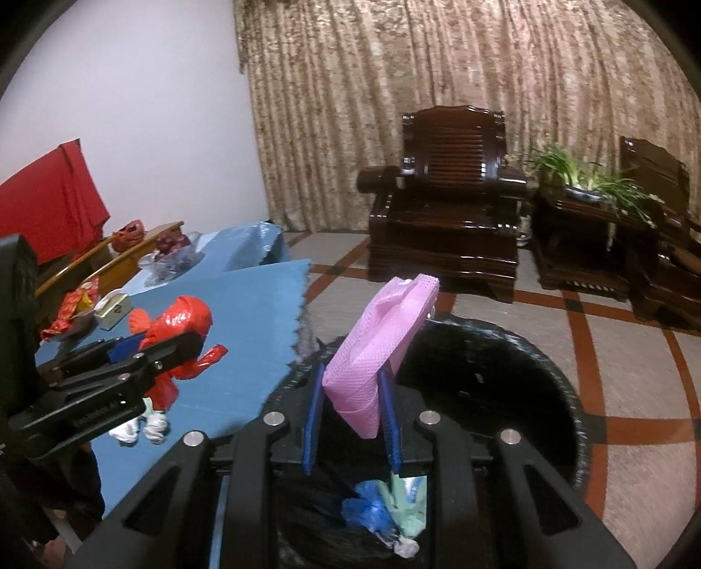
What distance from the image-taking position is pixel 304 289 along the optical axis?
53.8 cm

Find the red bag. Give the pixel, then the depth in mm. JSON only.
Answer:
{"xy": [182, 324], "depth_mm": 150}

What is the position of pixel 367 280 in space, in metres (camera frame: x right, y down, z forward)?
(0.097, -0.108, 1.568)

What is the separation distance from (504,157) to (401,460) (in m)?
1.772

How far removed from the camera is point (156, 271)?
2.389 ft

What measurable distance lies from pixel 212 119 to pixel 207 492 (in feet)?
8.796

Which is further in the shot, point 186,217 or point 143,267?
point 186,217

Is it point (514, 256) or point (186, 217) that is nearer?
point (514, 256)

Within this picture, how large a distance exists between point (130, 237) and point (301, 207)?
5.382ft

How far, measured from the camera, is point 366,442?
0.375 m

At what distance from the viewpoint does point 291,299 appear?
0.513m

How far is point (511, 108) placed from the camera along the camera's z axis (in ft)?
4.001

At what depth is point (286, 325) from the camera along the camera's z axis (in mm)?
444

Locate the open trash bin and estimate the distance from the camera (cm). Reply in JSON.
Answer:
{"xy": [548, 394], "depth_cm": 22.5}

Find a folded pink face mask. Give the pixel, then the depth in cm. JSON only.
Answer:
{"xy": [381, 342], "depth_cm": 13.1}

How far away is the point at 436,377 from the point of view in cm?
34.2

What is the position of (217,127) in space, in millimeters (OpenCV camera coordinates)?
(-1209, -1550, 1853)

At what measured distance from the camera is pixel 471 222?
1.168m

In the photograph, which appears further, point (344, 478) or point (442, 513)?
point (344, 478)

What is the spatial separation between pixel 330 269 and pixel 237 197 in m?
1.323
